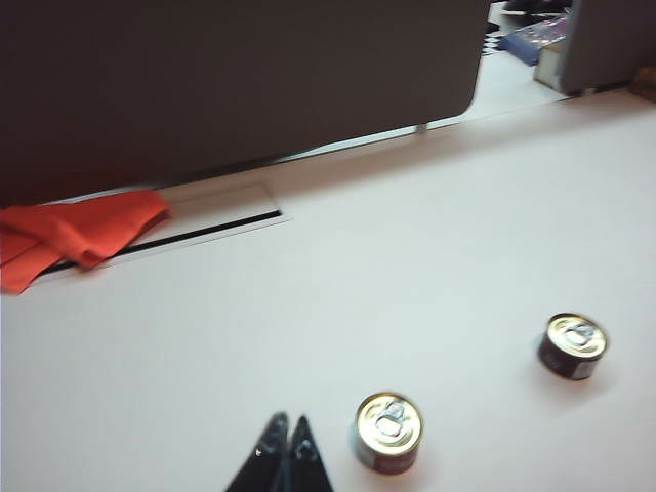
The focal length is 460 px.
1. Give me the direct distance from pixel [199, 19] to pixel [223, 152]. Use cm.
Around 19.1 centimeters.
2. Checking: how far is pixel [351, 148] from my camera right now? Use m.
Maybe 0.828 meters.
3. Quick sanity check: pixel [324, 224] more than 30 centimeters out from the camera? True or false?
True.
